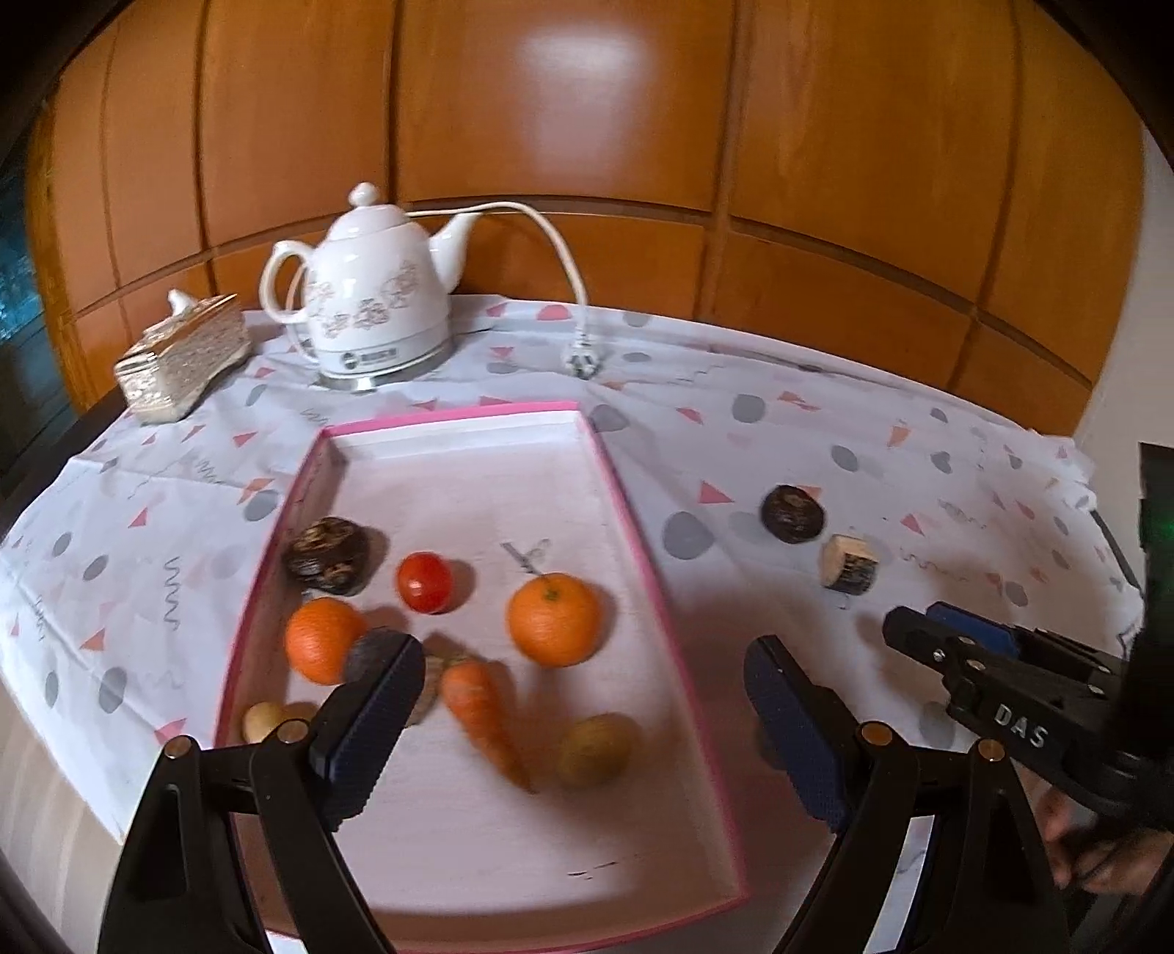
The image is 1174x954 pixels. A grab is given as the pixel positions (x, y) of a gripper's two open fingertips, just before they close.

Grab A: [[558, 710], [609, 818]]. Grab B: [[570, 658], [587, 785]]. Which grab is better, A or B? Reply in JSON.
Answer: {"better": "A", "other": "blocked"}

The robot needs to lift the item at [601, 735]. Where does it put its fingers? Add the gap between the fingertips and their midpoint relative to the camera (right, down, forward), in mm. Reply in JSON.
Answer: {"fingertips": [[534, 745], [653, 769]], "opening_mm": 47, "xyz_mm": [4, 95, 155]}

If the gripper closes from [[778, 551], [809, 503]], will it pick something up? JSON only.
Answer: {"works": true}

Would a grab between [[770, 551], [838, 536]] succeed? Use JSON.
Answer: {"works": false, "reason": "slips"}

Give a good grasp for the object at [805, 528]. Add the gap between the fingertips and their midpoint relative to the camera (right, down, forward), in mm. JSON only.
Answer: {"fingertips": [[733, 522], [837, 523]], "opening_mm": 85, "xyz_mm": [135, 8, 273]}

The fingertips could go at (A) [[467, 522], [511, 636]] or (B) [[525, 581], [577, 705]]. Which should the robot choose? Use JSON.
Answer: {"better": "B", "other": "finger_hits_object"}

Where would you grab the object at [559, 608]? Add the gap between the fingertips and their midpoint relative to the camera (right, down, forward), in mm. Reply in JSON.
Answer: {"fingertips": [[484, 637], [624, 636]], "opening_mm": 61, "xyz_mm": [-12, 55, 192]}

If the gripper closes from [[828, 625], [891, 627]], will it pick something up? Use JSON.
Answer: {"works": false, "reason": "misses"}

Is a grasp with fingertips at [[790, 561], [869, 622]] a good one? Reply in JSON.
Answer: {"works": false, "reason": "slips"}

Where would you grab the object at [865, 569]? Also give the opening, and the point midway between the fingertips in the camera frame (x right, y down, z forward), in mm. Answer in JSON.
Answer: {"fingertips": [[805, 545], [878, 601]], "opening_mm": 60, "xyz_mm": [158, 38, 240]}

